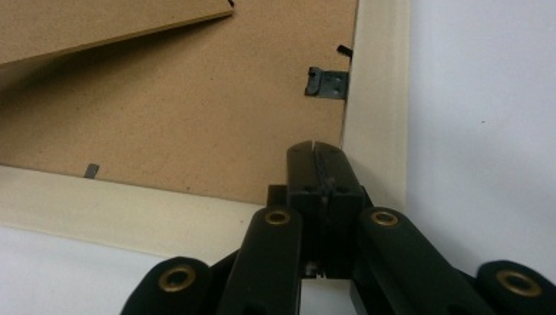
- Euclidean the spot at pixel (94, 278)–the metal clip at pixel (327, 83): 12 cm.
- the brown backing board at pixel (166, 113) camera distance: 15 cm.
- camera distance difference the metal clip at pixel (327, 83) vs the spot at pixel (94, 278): 4 cm.
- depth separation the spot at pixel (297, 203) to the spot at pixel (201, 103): 7 cm.
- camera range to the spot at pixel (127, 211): 12 cm.
